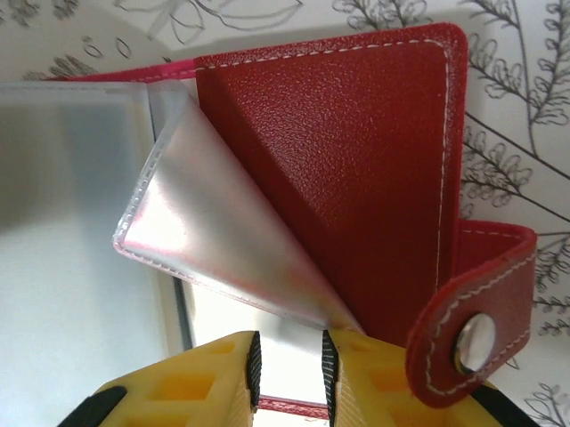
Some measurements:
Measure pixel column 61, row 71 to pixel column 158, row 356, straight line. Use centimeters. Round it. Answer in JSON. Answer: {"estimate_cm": 9}
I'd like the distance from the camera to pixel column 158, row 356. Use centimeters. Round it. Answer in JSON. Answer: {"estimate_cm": 11}
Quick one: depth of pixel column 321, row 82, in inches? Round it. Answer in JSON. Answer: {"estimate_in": 3}
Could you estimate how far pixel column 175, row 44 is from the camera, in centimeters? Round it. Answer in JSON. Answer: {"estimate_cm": 9}
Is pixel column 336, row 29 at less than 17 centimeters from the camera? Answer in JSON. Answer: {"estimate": true}
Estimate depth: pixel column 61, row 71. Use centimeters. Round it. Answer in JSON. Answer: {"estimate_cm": 10}
